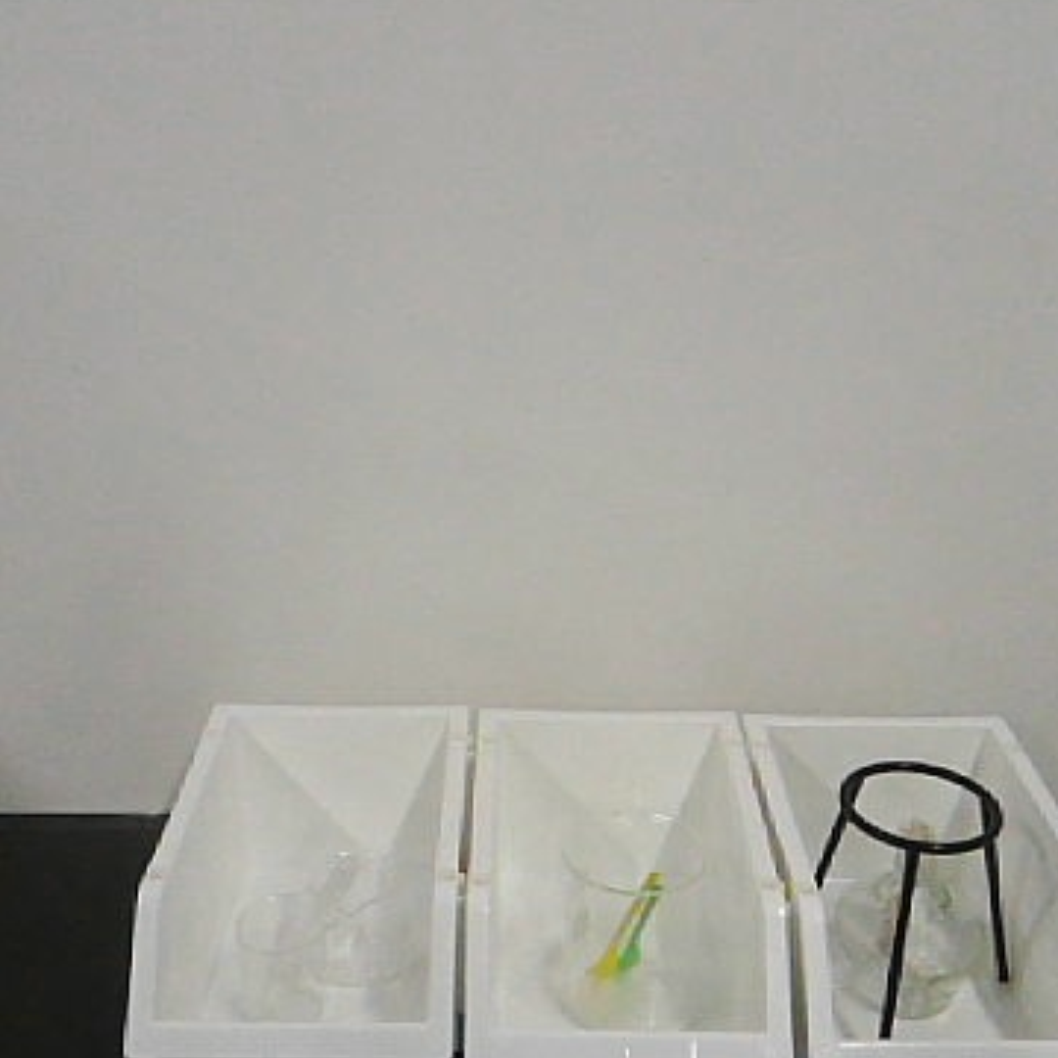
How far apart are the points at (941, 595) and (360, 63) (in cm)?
46.2
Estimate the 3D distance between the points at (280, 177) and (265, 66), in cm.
5.7
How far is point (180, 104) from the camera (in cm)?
78.9
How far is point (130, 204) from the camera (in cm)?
80.5
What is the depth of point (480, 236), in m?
0.81
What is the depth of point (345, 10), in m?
0.76
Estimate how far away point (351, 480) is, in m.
0.87
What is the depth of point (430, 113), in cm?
78.2
